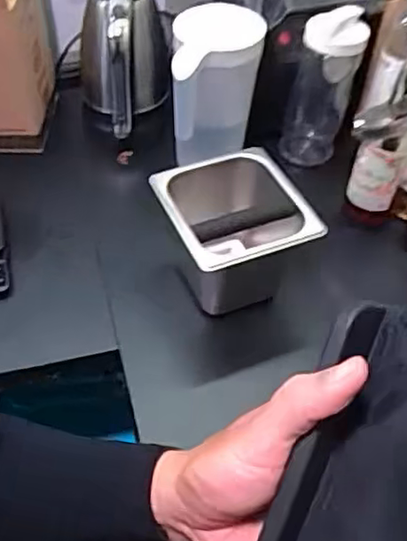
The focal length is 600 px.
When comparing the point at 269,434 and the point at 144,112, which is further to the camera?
the point at 144,112

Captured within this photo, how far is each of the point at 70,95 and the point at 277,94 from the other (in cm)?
38.5

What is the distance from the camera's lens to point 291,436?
10.78 inches

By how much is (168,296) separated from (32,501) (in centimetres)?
46.3

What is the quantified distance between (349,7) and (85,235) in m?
0.51

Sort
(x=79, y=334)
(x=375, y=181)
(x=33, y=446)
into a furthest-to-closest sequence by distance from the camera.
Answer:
(x=375, y=181) > (x=79, y=334) > (x=33, y=446)

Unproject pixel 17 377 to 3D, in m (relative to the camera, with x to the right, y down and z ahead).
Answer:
(-0.243, 0.140, 0.762)

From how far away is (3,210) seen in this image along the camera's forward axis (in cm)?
97.3

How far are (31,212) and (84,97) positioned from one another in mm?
235

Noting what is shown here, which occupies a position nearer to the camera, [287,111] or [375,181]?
[375,181]

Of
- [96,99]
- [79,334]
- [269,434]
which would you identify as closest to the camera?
[269,434]

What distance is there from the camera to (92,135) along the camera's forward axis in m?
1.06

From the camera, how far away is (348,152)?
1045 mm

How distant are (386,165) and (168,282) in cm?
34.1

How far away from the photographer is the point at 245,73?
0.84m

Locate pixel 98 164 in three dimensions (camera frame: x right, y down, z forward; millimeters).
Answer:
(-174, -175, 991)

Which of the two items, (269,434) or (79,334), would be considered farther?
(79,334)

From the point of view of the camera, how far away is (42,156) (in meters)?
1.00

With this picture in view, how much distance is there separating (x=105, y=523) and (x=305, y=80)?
0.80m

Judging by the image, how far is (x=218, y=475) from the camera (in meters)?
0.29

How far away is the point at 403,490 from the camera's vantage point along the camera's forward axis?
0.28 meters

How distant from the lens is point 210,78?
824mm

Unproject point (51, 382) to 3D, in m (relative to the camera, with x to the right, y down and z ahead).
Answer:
(-0.199, 0.148, 0.773)
